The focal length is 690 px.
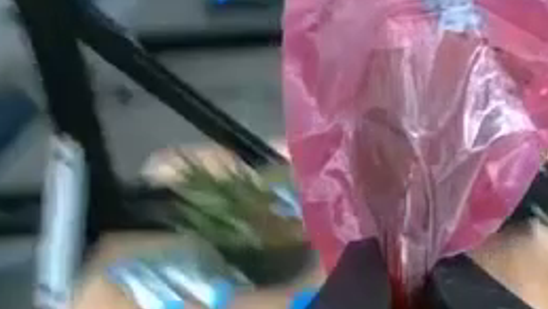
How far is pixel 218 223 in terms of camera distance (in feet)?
1.79

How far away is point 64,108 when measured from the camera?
635mm

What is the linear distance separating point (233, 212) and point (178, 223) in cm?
15.3

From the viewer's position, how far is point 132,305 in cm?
59.8

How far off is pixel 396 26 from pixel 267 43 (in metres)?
0.98

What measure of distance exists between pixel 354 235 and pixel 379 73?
0.081ft

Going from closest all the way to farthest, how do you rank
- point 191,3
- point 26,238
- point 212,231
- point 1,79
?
point 212,231, point 26,238, point 191,3, point 1,79

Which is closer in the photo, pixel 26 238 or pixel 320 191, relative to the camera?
pixel 320 191

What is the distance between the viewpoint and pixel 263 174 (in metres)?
0.57

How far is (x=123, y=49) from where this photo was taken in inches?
23.93

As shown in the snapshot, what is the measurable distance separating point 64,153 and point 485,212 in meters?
0.60

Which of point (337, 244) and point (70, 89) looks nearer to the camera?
point (337, 244)

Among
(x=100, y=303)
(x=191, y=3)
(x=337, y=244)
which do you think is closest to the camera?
(x=337, y=244)

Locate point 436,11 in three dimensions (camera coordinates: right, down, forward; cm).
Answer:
(2.3, -2.0, 9.5)

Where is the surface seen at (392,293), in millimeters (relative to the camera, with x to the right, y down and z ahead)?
(16, 18, 89)

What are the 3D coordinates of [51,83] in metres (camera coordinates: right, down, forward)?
(-0.192, -0.062, 0.622)

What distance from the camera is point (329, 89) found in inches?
4.11

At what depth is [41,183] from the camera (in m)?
0.78

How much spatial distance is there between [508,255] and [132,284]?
0.33 m

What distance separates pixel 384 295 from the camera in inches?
3.29

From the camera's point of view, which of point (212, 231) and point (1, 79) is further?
point (1, 79)

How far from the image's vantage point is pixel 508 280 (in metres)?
0.55

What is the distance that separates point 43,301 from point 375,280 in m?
0.58
